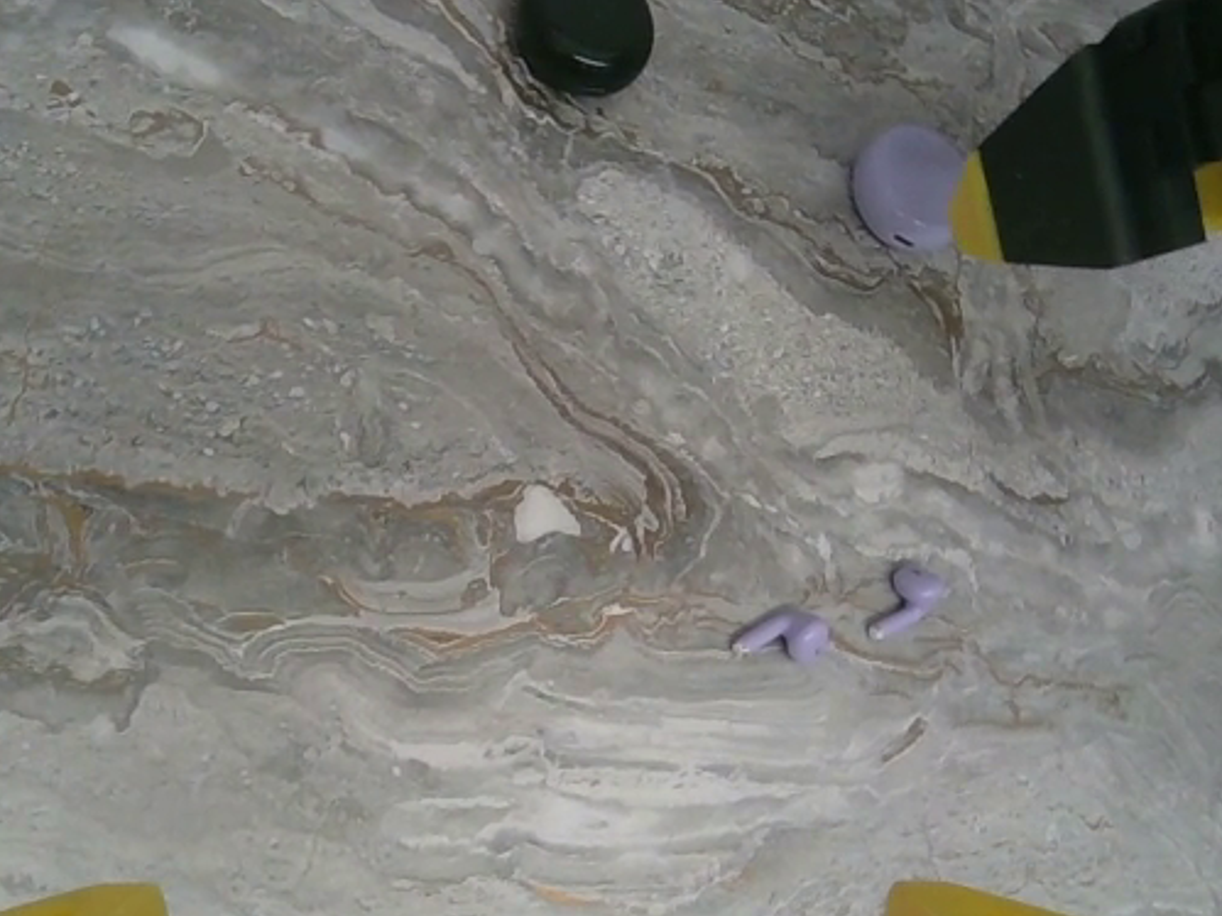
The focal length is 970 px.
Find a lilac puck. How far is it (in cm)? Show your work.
Pixel: (907, 170)
Edge pixels: (895, 248), (915, 125)
Span in the image = √((915 − 895)² + (248 − 125)²) = 125 px
True span ≈ 4.8 cm
Depth = focal length × true span / span in the image = 970 × 4.8 / 125 = 37.2 cm
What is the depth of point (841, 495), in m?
0.341
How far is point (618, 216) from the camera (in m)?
0.333
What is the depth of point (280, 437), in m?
0.276
